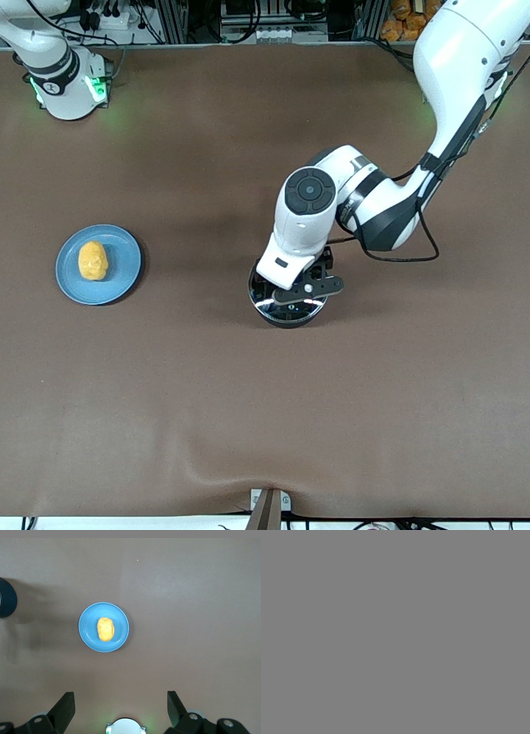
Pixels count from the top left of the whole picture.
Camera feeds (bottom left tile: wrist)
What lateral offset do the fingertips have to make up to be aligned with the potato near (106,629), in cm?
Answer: 7.9 left
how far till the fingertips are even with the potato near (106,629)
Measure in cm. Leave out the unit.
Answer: 43.0
